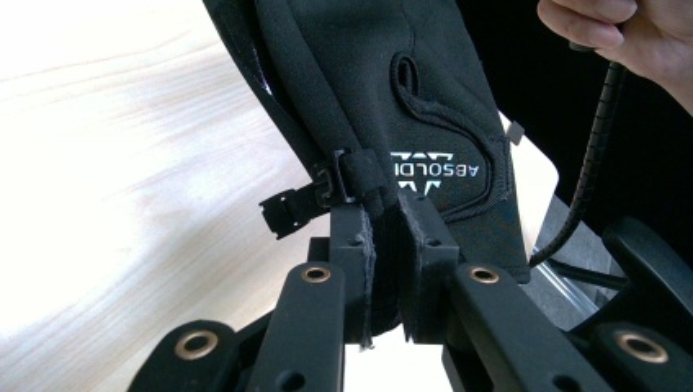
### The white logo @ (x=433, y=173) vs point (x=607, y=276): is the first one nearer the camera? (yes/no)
yes

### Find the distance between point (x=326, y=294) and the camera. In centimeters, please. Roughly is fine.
6 centimeters

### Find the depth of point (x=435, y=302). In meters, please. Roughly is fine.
0.07 meters

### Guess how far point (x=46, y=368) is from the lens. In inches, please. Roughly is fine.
6 inches

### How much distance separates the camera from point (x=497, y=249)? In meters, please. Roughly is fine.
0.14 meters

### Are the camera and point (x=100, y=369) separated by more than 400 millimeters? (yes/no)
no

